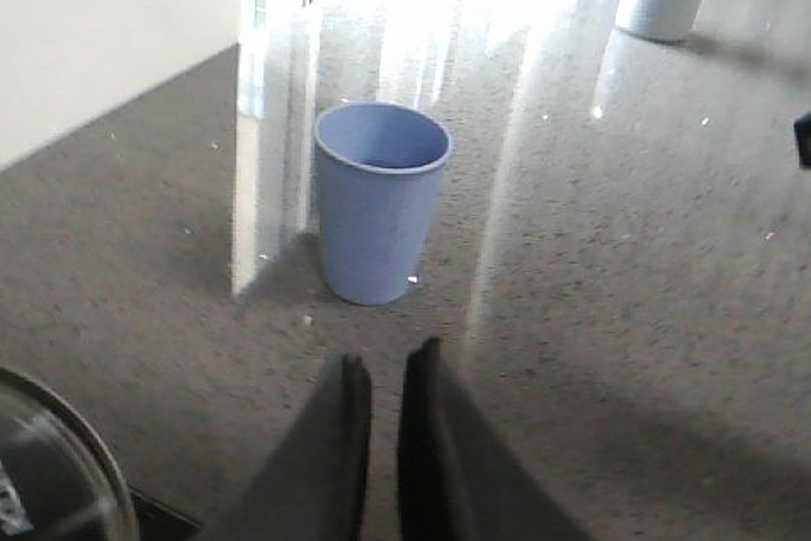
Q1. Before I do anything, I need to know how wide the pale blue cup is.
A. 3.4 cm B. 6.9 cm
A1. B

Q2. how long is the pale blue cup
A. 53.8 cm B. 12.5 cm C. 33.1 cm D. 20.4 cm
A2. B

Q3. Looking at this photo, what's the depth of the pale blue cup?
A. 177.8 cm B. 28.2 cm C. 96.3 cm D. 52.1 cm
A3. D

